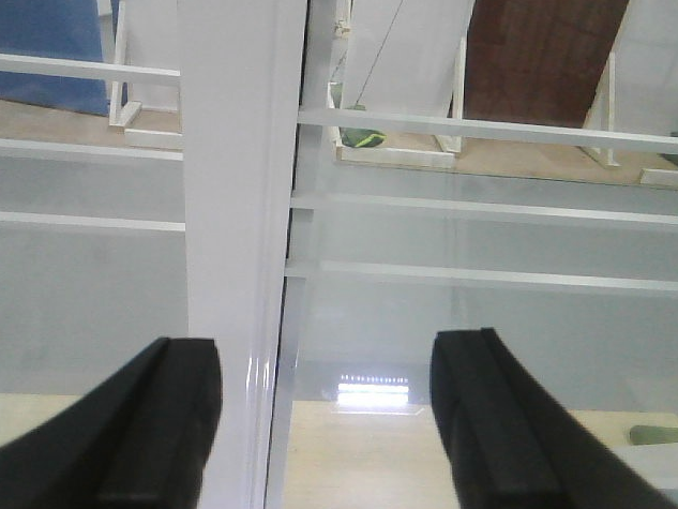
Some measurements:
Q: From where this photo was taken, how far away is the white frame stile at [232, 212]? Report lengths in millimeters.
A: 401
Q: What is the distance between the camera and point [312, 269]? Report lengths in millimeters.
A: 437
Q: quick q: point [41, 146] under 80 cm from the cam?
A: Yes
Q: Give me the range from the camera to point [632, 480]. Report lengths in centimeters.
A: 7.4
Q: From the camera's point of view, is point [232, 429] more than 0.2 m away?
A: Yes
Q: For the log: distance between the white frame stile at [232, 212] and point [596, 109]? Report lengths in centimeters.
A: 27.4
